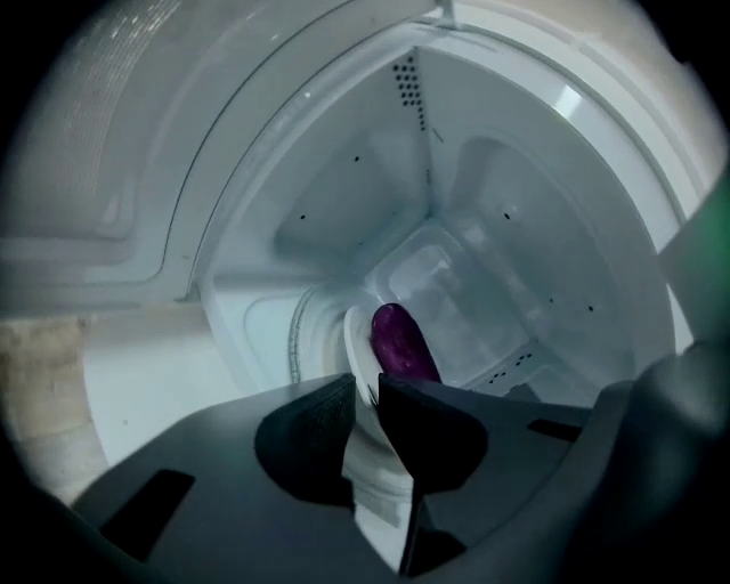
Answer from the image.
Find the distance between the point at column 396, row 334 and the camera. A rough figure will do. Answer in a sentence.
In this image, the depth of the point at column 396, row 334 is roughly 141 millimeters.
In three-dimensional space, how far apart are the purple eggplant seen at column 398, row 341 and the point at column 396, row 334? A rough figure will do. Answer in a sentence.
Measured point to point, the purple eggplant seen at column 398, row 341 and the point at column 396, row 334 are 6 millimeters apart.
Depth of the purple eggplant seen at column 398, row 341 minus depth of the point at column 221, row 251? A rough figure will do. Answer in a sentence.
With the point at column 221, row 251 set to zero depth, the purple eggplant seen at column 398, row 341 sits at 51 millimeters.
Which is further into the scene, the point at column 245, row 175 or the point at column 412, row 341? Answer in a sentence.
Ranking the point at column 245, row 175 and the point at column 412, row 341 by depth, the farther comes out as the point at column 412, row 341.
